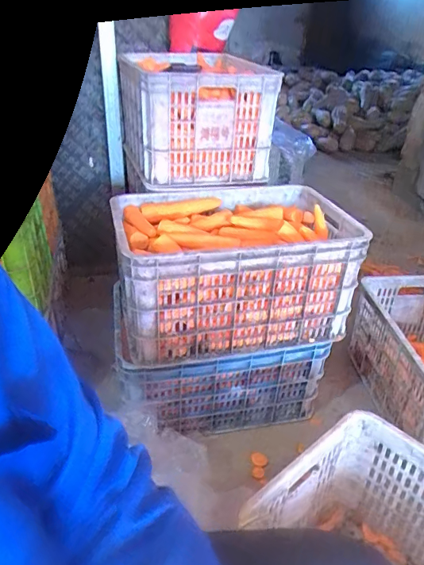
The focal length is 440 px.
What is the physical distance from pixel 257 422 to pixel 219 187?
0.64 m

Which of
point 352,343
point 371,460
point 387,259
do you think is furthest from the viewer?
point 387,259

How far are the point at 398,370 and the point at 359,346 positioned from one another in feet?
0.78

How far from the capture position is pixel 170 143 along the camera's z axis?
3.813 feet

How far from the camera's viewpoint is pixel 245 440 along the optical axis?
1144 mm

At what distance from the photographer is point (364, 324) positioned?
1.34m

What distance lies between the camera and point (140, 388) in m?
1.03

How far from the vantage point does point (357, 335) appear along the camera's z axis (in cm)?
142.5

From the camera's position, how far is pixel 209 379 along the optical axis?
106.3 cm

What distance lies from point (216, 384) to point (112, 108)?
3.520 feet

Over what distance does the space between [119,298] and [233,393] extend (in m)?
0.39

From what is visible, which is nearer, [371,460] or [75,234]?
[371,460]

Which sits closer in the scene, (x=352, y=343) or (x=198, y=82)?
(x=198, y=82)

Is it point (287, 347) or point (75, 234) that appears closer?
point (287, 347)

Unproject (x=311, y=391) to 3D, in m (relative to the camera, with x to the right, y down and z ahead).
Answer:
(0.263, 0.288, 1.171)

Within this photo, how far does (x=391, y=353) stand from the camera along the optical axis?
46.68 inches

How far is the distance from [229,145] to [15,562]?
113.6 cm

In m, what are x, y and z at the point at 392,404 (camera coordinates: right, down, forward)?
(0.483, 0.326, 1.188)

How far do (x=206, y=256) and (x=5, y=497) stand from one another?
657 millimetres

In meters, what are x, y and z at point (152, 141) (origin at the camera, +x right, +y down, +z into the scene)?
(-0.156, -0.367, 1.158)

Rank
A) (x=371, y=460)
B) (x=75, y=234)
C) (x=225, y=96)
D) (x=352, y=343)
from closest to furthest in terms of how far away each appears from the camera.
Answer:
(x=371, y=460), (x=225, y=96), (x=352, y=343), (x=75, y=234)

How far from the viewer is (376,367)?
1.29 m

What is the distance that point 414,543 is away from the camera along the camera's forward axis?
2.852ft
